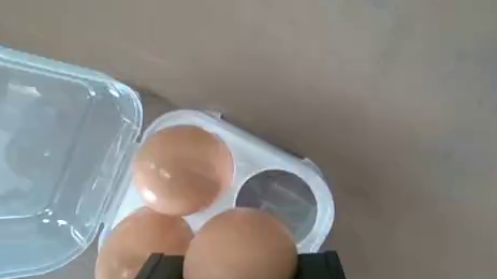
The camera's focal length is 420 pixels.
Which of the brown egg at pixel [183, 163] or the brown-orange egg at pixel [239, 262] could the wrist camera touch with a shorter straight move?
the brown-orange egg
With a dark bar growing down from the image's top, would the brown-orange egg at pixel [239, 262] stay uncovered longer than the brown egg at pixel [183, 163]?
yes
